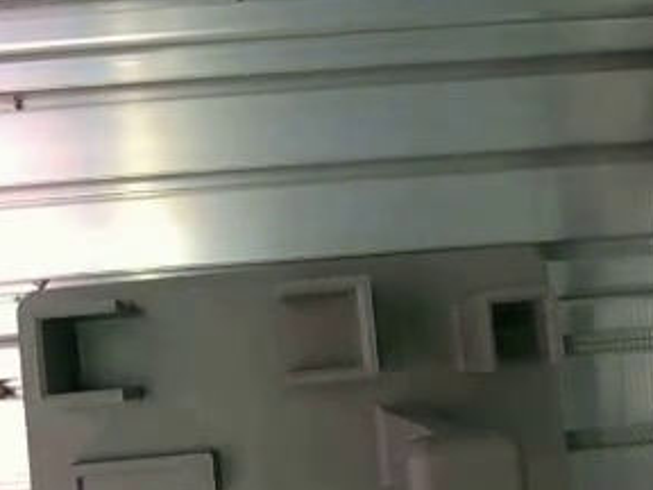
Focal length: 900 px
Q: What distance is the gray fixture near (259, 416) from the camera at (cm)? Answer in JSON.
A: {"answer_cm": 35.9}
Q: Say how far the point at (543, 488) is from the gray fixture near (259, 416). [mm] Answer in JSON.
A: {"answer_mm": 120}
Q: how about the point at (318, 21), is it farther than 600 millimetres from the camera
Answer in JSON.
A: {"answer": false}
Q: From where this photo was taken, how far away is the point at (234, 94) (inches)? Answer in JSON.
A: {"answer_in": 15.1}
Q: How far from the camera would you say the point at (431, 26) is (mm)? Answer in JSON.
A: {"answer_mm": 390}
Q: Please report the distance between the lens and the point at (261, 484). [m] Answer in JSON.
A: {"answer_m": 0.356}
